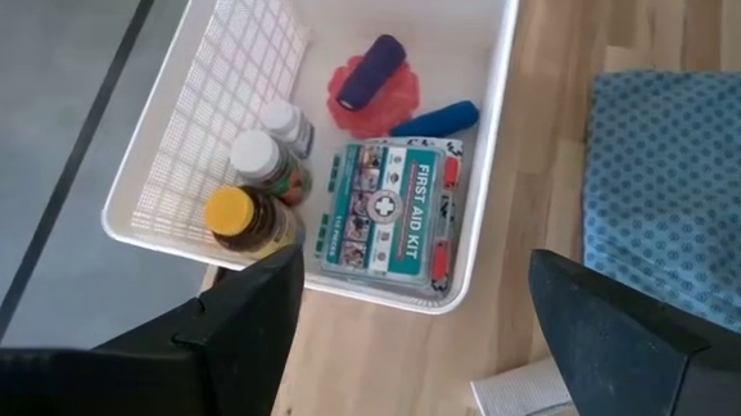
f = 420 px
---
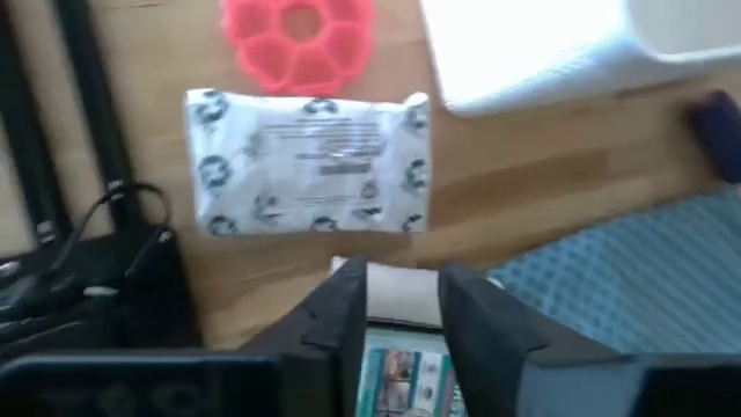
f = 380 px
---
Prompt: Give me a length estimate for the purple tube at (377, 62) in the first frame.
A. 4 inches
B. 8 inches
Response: A. 4 inches

